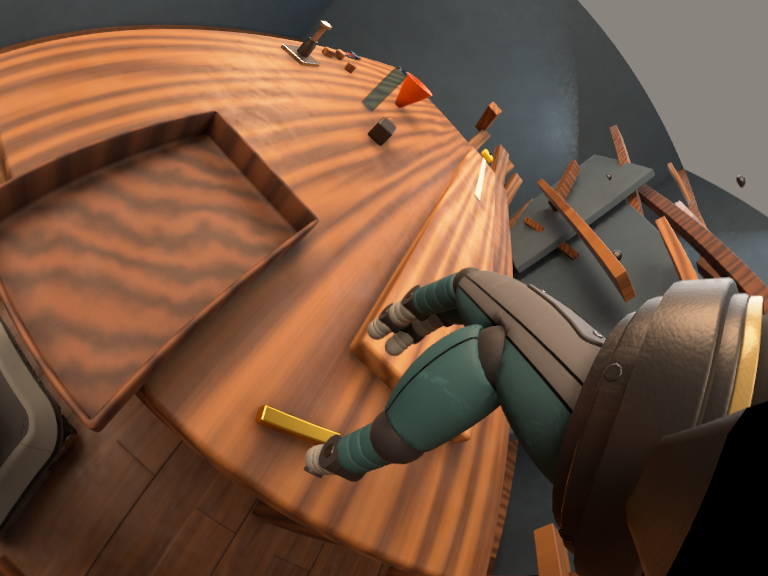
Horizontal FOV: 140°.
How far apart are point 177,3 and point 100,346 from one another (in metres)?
2.689

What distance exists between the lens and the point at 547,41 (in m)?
2.134

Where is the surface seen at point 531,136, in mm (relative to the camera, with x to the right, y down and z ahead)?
(1531, -1573, 2756)

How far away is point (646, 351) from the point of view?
1.28 inches

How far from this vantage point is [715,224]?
148.6 cm

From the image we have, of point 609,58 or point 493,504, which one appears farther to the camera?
point 609,58

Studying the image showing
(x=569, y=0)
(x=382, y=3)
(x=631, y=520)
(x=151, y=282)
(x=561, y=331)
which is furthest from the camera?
(x=382, y=3)

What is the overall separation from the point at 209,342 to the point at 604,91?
12.105 feet

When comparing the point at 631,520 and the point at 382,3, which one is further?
the point at 382,3

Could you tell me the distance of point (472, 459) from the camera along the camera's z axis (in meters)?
0.388

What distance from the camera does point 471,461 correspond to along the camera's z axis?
0.384 metres

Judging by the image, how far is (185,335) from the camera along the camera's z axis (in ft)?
0.624

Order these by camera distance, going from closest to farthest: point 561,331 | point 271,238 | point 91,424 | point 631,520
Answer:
1. point 631,520
2. point 561,331
3. point 91,424
4. point 271,238

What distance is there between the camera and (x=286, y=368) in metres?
0.273

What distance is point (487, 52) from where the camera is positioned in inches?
95.31

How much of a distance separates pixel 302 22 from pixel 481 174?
313.9 centimetres

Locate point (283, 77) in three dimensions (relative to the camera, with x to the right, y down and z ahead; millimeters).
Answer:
(-213, -446, 539)

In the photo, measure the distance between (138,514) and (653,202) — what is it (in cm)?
258.8

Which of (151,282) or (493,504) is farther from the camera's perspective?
(493,504)

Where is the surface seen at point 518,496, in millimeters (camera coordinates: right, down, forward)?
(807, 1251, 1477)

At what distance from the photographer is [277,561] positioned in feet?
2.146

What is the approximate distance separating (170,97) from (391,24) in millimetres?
3394

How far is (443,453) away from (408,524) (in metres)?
0.110
